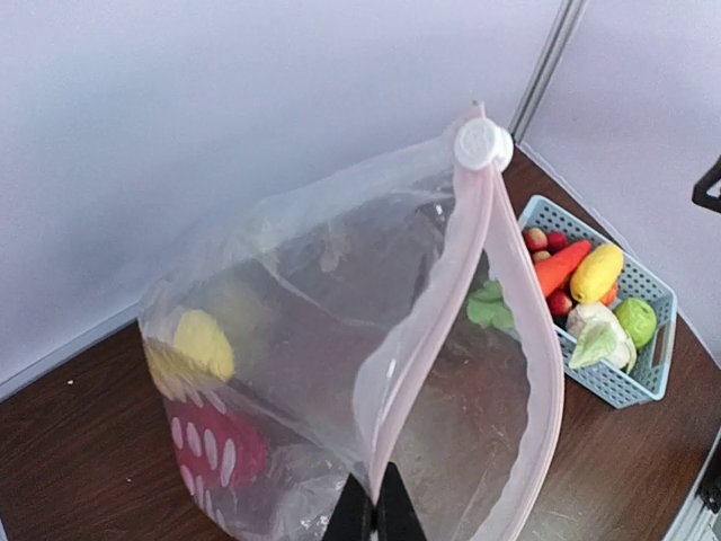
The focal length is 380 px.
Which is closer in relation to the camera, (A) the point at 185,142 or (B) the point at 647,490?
(A) the point at 185,142

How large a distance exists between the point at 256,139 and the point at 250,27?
5.42 inches

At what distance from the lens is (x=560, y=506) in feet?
1.241

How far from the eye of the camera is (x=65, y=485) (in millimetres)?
317

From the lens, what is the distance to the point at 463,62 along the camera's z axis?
51.2cm

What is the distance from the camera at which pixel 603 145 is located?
24.26 inches

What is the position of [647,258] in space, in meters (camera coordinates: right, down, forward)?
(0.566, -0.048, 0.631)

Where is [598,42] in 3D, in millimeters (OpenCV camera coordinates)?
(420, -441, 513)

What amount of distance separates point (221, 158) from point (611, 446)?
0.631 m

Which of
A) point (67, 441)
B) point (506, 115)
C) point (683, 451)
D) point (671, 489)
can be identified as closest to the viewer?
point (67, 441)

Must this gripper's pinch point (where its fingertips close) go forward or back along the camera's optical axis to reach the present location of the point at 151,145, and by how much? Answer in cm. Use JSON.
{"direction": "forward", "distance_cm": 23.5}

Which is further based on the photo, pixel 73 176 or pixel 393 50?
pixel 393 50

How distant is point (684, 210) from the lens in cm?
52.1

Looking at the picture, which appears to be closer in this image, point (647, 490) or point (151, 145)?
point (151, 145)

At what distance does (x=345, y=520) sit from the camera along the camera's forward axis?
65 millimetres

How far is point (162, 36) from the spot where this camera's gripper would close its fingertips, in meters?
0.363

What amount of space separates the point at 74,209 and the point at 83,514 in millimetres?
356

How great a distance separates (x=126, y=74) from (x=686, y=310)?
0.953 m

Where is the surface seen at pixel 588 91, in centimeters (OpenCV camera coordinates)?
(42.1, -36.7, 58.4)

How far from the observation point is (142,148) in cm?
32.3

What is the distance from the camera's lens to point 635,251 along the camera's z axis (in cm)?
64.9

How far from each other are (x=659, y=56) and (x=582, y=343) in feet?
1.677

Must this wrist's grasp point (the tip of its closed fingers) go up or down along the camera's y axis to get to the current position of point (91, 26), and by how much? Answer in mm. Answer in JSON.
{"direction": "up", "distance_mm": 262}

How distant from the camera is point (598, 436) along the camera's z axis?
430 millimetres

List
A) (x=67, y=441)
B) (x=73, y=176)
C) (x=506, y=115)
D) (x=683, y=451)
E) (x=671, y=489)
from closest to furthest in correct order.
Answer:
(x=73, y=176), (x=67, y=441), (x=671, y=489), (x=683, y=451), (x=506, y=115)

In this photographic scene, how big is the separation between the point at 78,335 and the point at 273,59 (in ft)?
1.463

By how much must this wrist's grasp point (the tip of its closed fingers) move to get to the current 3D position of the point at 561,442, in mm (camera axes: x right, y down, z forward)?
(250, 157, 331)
